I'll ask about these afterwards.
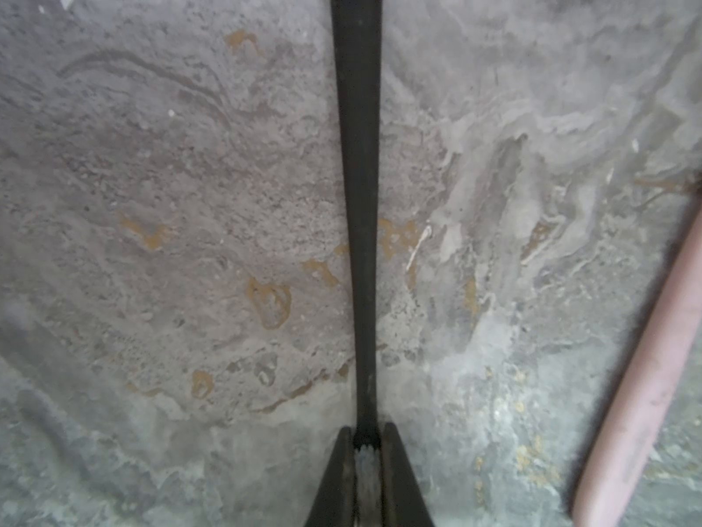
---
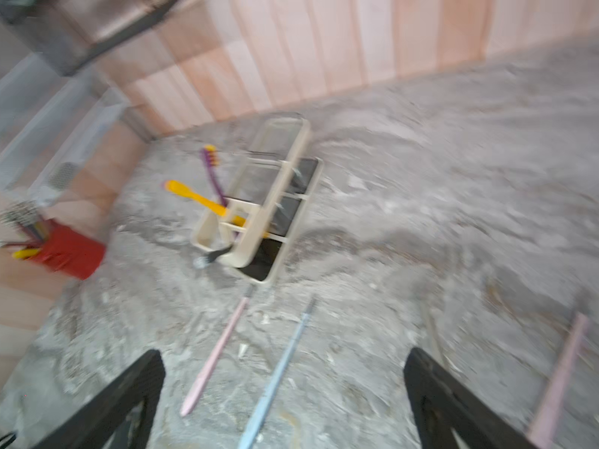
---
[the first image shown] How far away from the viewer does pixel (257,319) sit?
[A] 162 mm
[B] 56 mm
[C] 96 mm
C
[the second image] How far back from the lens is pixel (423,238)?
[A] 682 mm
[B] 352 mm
B
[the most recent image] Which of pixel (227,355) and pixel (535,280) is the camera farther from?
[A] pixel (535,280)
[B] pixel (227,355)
B
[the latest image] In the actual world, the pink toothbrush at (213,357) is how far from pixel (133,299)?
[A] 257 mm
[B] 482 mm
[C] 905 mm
A
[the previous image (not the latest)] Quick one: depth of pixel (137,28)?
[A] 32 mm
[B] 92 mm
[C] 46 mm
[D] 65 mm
B
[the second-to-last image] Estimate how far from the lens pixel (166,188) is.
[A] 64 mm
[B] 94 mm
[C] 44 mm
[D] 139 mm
B
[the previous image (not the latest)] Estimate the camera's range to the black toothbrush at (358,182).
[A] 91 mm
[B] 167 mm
A
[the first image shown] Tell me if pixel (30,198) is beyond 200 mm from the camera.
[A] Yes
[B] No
B
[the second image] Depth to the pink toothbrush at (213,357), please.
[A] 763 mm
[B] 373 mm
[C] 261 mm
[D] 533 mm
B
